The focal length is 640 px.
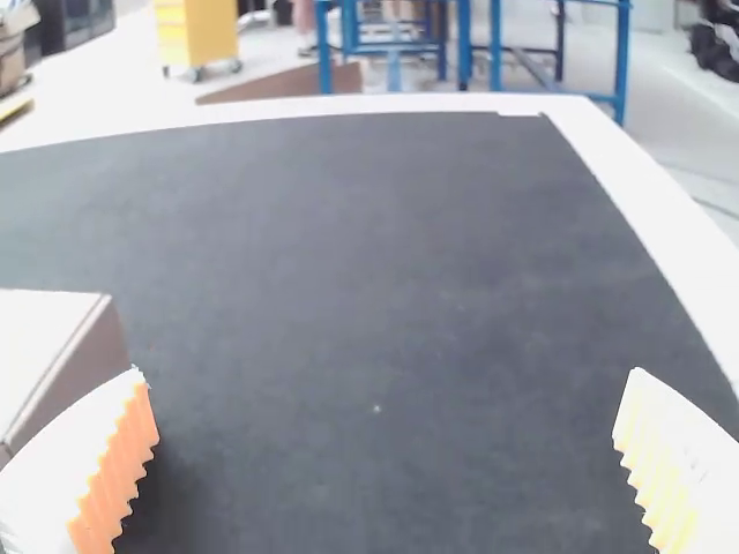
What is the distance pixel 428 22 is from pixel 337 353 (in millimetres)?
4793

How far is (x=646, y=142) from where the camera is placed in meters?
3.257

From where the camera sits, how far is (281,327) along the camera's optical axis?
46.5cm

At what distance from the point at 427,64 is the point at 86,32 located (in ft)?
13.933

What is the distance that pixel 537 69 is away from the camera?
143.81 inches

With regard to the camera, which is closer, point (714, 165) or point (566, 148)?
point (566, 148)

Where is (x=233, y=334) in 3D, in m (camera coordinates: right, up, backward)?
(-0.106, -0.032, -0.458)

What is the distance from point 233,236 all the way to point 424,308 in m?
0.219

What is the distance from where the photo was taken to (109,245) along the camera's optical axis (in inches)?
23.40

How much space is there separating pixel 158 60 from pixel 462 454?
19.535ft

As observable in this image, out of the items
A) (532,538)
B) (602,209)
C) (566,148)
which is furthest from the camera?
(566,148)

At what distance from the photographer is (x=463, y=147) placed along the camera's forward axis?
2.622 feet

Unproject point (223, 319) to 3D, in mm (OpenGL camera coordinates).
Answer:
(-118, -22, -476)

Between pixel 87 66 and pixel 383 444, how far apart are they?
681.7cm

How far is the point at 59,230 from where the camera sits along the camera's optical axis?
0.636 meters

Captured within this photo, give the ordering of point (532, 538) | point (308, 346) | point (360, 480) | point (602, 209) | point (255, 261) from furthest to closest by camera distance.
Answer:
point (602, 209)
point (255, 261)
point (308, 346)
point (360, 480)
point (532, 538)

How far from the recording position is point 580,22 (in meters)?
6.637

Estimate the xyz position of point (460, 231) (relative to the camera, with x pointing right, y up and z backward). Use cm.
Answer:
(7.6, 5.5, -58.7)

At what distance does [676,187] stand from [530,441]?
47.9cm

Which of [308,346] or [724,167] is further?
[724,167]

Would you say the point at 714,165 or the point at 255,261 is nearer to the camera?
the point at 255,261

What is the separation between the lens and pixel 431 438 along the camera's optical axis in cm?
36.3

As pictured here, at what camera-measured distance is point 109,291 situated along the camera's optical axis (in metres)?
0.517
